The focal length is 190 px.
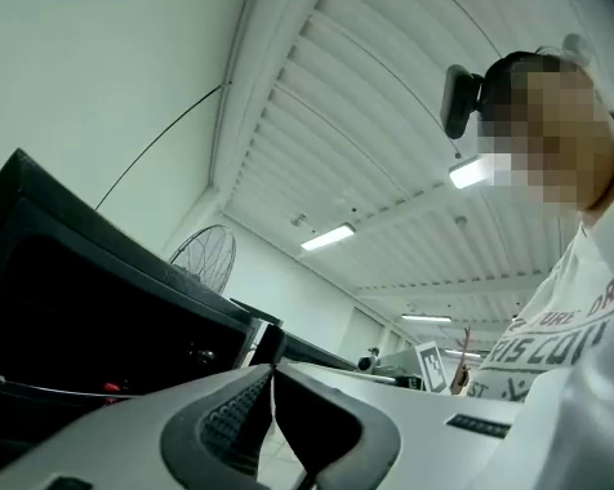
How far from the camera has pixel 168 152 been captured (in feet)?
3.750

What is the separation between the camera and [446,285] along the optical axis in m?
2.993

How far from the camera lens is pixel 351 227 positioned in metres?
2.315

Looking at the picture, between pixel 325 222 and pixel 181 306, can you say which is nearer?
pixel 181 306

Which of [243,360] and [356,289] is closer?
[243,360]

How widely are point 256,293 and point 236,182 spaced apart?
1.884 meters

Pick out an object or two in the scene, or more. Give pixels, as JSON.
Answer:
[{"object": "shelf", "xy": [45, 392]}]

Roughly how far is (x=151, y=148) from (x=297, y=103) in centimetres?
126.7

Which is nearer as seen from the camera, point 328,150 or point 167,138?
point 167,138

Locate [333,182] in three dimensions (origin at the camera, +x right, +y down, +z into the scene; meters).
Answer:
(0.312, -0.720, 2.262)

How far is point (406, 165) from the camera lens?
1743 millimetres

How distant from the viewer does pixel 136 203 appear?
1059mm

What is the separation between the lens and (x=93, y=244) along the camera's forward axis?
83 millimetres

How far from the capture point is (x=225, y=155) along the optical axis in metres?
1.987

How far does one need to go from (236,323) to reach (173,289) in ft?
0.414

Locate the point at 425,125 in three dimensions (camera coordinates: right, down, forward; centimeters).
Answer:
(94.5, -94.1, 137.6)

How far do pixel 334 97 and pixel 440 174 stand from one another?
3.700 ft

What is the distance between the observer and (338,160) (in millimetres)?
1988
